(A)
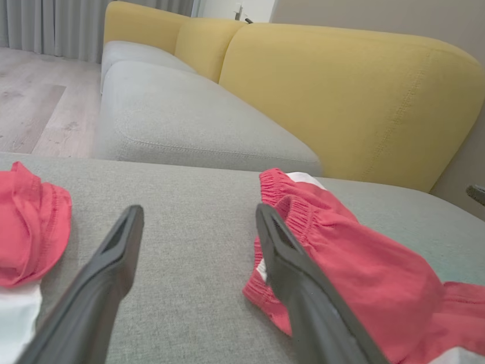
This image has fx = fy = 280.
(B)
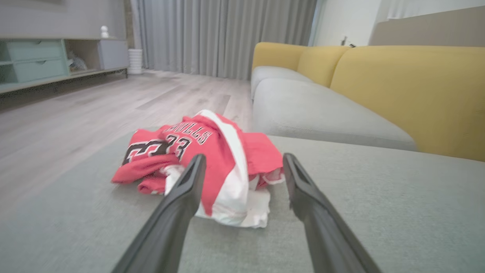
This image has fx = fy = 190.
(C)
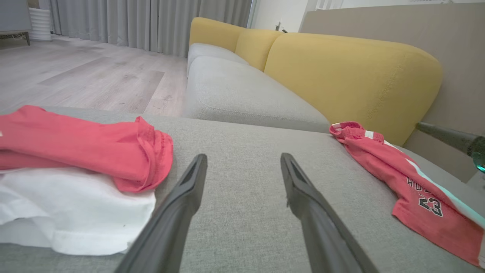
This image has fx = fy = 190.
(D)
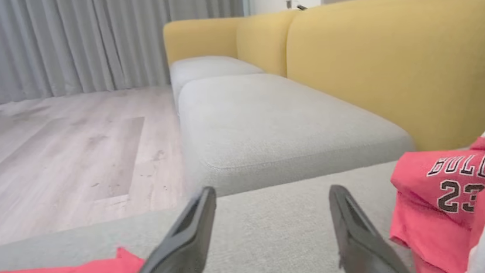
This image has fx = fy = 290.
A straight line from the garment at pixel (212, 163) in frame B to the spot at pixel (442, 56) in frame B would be 997 mm long.
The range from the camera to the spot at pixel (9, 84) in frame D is 3209 mm.
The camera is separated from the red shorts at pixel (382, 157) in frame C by 313 mm.
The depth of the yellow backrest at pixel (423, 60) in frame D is 718 mm.
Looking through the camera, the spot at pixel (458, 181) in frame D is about 216 mm away.
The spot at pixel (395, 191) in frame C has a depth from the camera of 283 mm.
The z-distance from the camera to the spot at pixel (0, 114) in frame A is 1214 mm.
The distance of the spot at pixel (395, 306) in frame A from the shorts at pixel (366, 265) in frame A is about 28 mm.
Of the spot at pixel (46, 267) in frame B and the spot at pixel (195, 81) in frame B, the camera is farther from the spot at pixel (195, 81) in frame B.
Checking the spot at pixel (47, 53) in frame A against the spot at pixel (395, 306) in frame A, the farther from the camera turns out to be the spot at pixel (47, 53) in frame A.
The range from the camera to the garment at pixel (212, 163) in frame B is 204 mm.
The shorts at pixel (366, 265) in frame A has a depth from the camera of 199 mm.
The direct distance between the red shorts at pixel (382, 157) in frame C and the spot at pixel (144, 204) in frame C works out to 364 mm.
